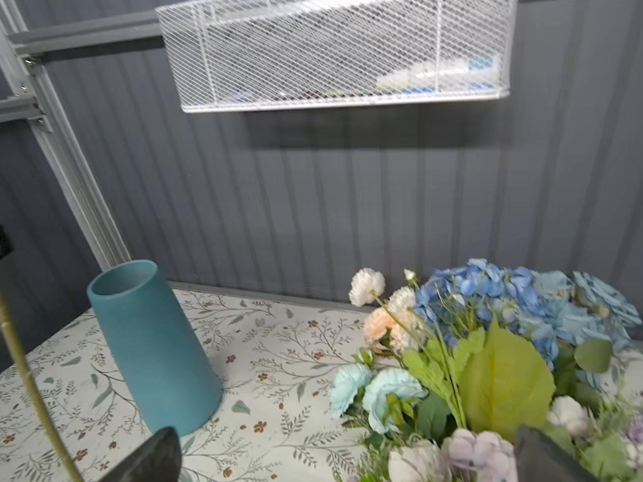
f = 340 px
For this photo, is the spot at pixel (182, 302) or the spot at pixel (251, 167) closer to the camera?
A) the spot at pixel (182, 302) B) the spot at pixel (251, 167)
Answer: B
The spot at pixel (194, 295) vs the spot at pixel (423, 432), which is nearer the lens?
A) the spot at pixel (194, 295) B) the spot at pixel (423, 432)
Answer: B
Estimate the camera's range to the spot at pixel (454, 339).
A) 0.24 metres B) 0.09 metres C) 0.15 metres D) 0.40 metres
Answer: D
